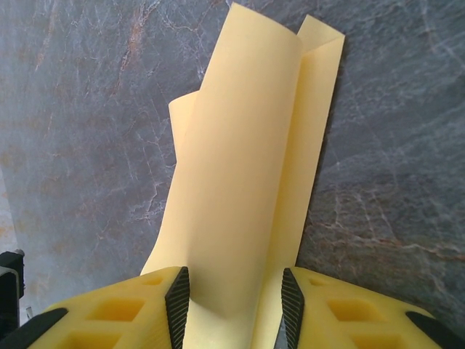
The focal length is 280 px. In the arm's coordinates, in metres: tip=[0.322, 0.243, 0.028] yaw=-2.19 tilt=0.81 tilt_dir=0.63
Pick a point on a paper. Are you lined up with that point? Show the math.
Paper: at (247, 167)
Spot straight below the gripper: (236, 279)
Offset right in the picture ≈ 0.001 m
Offset up in the picture ≈ 0.038 m
Picture right, in the arm's axes = (cos(yaw), sin(yaw)) = (cos(-2.19), sin(-2.19)) = (-0.580, -0.814)
Picture up, in the arm's axes = (-sin(yaw), cos(yaw)) = (0.814, -0.580)
Move = offset right · picture right + offset up · picture up = 0.001 · (-0.580, -0.814) + 0.038 · (0.814, -0.580) = (0.030, -0.023) m
Goal = tip + move = (0.322, 0.243) + (0.030, -0.023) = (0.352, 0.220) m
Length of the move = √(0.030² + (-0.023)²) = 0.038 m
Lined up (within 0.02 m)? 0.038 ≥ 0.02, so no
